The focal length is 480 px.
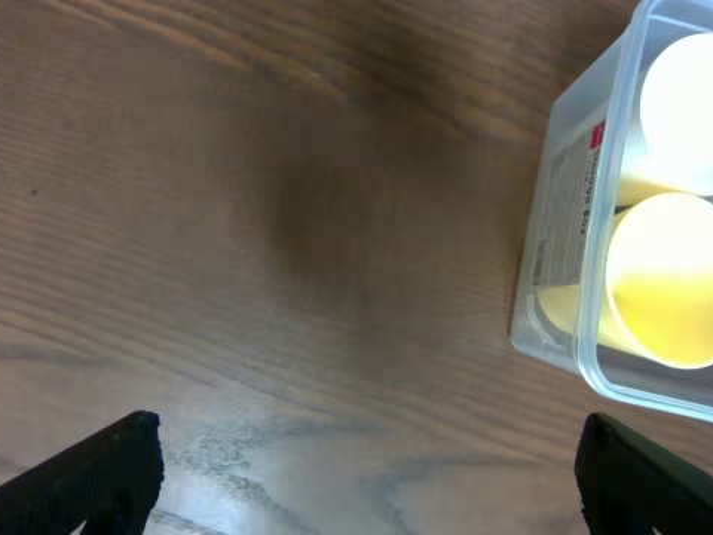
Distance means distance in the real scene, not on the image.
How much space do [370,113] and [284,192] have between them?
7.1 centimetres

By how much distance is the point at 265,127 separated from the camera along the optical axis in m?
0.28

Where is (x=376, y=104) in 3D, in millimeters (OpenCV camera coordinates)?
(12, -98, 292)

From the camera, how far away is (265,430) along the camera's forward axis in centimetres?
26.9

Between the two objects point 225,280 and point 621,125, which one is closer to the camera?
point 621,125

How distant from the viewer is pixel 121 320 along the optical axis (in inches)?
10.41

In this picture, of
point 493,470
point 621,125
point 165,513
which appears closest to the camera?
point 621,125

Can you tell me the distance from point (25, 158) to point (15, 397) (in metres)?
0.13

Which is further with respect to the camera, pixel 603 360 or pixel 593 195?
pixel 603 360

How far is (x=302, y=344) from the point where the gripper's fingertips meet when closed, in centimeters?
18.3

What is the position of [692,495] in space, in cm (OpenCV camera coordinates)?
(4.4, 3.0, 6.1)

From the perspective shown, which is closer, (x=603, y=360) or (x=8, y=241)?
(x=8, y=241)

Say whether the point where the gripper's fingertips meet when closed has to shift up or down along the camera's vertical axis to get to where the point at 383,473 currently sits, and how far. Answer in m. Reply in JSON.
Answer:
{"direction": "down", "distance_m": 0.084}

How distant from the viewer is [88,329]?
26.2 centimetres

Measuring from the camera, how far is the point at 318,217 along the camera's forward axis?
282mm

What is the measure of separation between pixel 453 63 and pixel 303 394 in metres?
0.22

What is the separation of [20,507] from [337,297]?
221 mm

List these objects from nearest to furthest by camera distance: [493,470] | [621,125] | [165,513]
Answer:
[621,125] < [165,513] < [493,470]

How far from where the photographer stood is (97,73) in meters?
0.27

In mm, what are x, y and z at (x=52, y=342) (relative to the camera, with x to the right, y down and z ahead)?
(-163, 40, 259)

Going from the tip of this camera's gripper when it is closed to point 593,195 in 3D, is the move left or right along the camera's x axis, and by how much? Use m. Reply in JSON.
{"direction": "right", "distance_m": 0.103}

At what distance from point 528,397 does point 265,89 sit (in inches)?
9.48

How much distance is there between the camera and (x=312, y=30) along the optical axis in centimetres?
29.1

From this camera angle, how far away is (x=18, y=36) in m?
0.27

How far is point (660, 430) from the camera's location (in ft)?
0.97

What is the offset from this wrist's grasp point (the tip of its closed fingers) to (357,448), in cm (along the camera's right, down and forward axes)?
(0.0, 6.9, 17.8)

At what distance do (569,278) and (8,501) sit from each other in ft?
0.70
